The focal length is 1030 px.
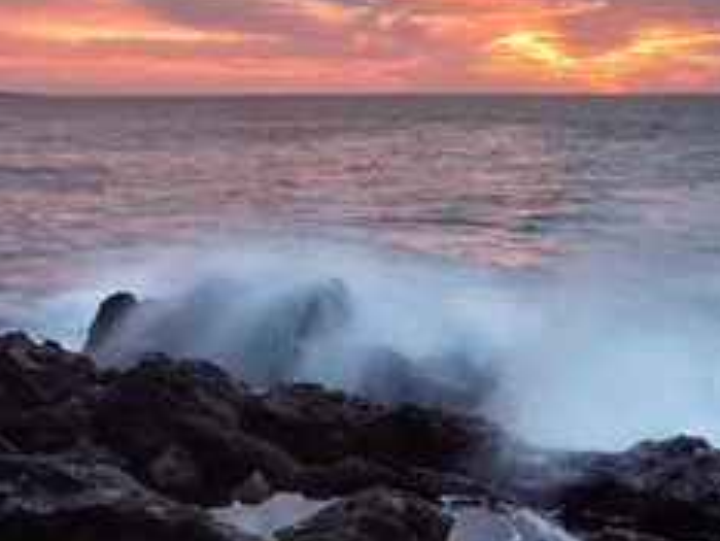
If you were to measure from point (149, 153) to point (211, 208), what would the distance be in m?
33.1

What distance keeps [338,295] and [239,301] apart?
1522 millimetres

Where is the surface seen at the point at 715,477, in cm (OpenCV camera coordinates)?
(311, 184, 928)

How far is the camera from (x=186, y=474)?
9412 mm

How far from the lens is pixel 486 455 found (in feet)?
34.0

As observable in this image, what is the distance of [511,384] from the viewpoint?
13.9 meters

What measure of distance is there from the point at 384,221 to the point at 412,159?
2823 cm

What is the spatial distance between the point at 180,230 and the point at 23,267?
21.6 ft

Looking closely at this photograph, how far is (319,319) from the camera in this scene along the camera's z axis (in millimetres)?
14606

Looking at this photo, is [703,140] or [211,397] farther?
[703,140]

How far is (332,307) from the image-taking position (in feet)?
49.0

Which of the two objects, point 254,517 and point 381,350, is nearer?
point 254,517

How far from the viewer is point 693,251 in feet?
87.5

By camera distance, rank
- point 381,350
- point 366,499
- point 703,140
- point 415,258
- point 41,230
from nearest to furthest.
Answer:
point 366,499 < point 381,350 < point 415,258 < point 41,230 < point 703,140

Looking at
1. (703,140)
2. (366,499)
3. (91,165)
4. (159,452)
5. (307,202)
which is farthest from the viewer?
(703,140)

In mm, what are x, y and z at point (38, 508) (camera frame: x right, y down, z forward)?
(-2459, 1818, 7621)

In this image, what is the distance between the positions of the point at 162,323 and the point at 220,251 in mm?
8982

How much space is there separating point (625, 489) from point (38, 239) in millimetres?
23742

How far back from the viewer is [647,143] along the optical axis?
244 feet

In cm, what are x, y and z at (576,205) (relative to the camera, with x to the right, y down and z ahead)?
(758, -225, 3742)

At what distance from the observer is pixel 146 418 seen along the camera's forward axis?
973cm

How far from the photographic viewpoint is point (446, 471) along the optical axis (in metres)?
10.2
